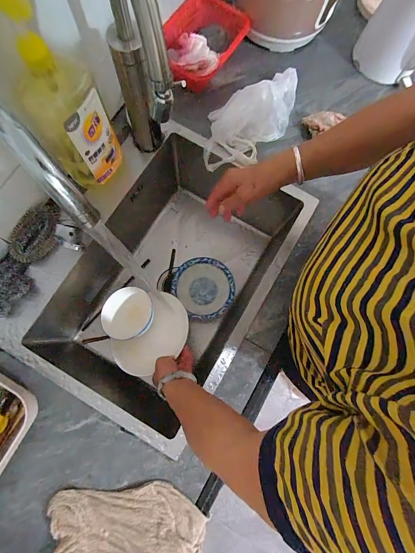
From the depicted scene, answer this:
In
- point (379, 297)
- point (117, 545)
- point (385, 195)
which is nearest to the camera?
point (379, 297)

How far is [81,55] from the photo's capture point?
1.561ft

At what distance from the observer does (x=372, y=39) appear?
617 millimetres

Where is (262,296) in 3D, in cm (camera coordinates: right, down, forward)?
(10.8, 4.0, 52.0)

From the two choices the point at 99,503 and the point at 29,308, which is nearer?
the point at 99,503

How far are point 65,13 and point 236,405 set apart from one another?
681mm

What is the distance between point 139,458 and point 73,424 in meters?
0.129

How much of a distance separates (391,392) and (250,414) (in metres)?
0.353

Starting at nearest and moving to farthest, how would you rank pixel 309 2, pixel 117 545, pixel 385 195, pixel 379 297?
pixel 379 297 < pixel 385 195 < pixel 117 545 < pixel 309 2

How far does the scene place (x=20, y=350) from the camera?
0.465 meters

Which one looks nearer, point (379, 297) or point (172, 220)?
point (379, 297)

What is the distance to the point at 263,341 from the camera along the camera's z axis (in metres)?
0.500

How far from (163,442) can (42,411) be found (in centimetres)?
21.9

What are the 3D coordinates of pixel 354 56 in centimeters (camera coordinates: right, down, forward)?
(35.4, -52.7, 66.4)

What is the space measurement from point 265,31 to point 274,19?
28 millimetres

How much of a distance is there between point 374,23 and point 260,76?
24.6cm

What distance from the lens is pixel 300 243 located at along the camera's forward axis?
54.7cm

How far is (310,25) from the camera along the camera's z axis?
1.977 feet

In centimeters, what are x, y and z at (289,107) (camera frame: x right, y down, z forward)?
(18.2, -37.3, 60.5)

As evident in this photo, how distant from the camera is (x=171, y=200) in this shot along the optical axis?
0.763m

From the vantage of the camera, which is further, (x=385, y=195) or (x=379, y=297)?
(x=385, y=195)

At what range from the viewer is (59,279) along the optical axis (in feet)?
1.690

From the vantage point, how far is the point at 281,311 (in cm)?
51.2
